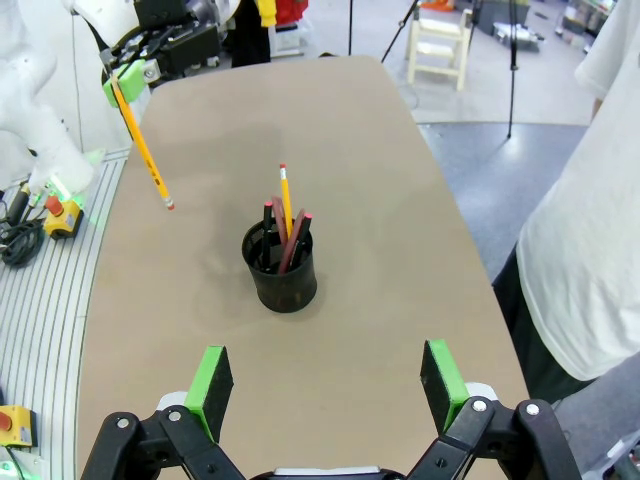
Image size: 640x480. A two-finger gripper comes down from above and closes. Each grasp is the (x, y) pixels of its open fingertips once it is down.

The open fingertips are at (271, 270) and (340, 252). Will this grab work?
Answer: No

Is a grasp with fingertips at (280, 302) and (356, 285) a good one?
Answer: No

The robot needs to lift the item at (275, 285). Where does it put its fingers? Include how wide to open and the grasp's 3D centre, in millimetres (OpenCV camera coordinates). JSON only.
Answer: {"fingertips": [[246, 287], [321, 272]], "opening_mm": 90, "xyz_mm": [-42, 34, 423]}

